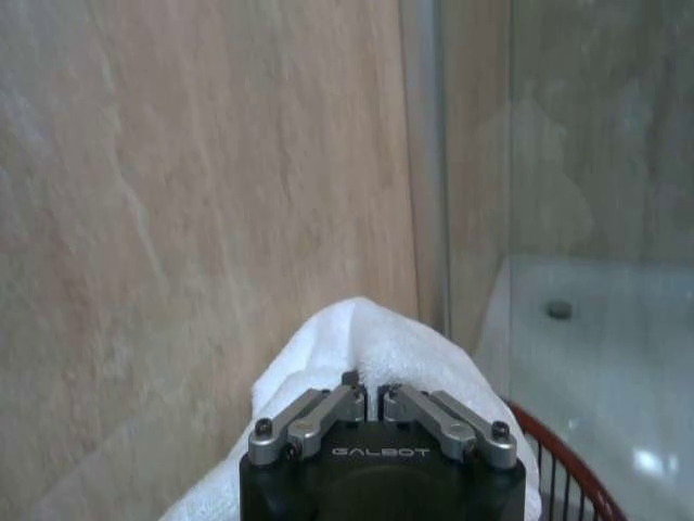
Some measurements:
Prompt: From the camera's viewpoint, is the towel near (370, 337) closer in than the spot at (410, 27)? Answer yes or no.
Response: yes

